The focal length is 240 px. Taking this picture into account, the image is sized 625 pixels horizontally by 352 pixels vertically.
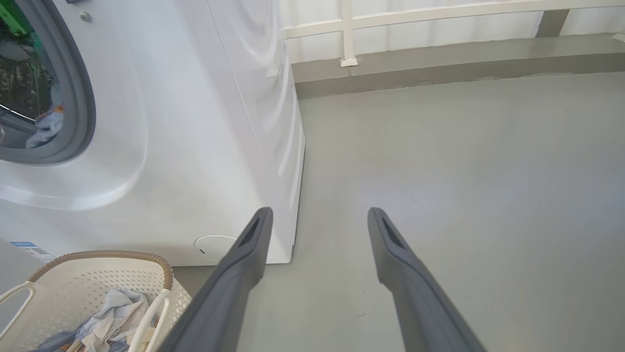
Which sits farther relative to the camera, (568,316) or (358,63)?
(358,63)

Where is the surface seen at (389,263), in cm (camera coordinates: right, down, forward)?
(2.6, 2.9, 7.9)

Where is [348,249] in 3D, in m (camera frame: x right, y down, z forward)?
(0.076, 0.145, 0.469)

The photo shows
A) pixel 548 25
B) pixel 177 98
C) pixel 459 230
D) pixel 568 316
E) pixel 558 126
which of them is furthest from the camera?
pixel 548 25

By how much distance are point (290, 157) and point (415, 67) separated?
2.372ft

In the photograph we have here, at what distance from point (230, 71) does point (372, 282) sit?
387 mm

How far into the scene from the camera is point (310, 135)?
78.8 centimetres

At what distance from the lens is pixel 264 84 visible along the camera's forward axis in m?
0.349

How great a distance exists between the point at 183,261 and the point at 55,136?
0.280 meters

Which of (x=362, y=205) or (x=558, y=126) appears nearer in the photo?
(x=362, y=205)

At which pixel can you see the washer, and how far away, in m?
(195,121), 0.235 m

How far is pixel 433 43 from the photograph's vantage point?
1.035 m

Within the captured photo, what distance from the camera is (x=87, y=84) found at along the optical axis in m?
0.232

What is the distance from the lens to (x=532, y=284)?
0.369m

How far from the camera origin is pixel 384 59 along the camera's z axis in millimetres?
1015

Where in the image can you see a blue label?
(30,250)

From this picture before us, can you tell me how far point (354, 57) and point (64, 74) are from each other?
93.2cm

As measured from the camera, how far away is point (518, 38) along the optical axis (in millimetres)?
989

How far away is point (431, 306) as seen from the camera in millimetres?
61

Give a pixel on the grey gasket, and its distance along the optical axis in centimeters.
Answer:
(81, 98), 24.0 centimeters
